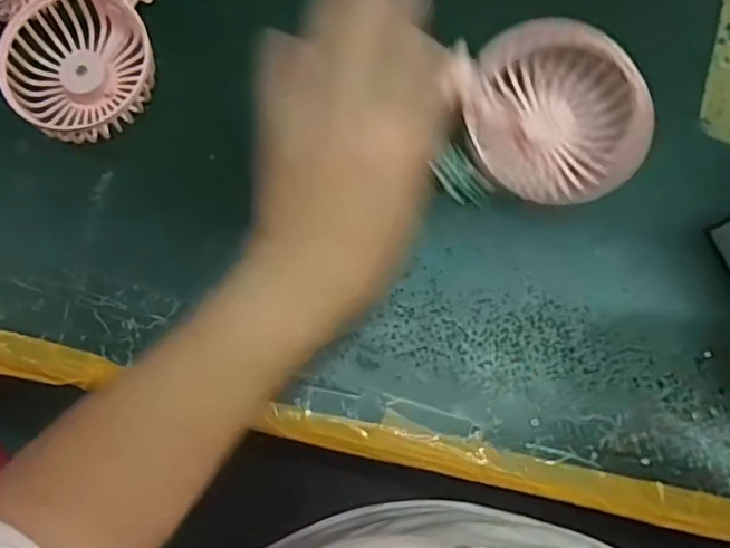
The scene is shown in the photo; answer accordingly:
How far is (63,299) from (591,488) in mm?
315

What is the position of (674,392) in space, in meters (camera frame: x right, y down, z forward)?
(0.163, 0.065, 0.367)

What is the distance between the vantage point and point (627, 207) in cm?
38.7

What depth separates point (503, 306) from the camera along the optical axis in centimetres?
37.4

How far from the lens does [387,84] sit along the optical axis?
11.49 inches

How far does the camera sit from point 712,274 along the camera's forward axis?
380 mm

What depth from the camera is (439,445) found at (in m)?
0.355

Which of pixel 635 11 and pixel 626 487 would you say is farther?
pixel 635 11

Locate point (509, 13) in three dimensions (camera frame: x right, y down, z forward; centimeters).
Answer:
(8.9, -16.5, 44.1)

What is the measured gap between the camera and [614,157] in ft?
1.219

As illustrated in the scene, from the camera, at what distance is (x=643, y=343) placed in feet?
1.221

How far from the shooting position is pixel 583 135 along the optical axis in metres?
0.380

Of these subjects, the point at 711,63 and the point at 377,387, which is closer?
the point at 377,387

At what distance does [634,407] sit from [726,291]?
0.080 m

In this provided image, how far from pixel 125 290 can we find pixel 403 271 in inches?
6.46

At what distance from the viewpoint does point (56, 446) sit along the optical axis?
0.276 metres

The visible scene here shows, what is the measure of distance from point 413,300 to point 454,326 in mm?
27

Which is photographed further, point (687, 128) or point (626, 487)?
point (687, 128)

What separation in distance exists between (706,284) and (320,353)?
21.3 centimetres

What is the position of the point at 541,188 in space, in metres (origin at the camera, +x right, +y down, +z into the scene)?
(0.096, -0.046, 0.378)

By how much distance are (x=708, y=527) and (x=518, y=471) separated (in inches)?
3.81
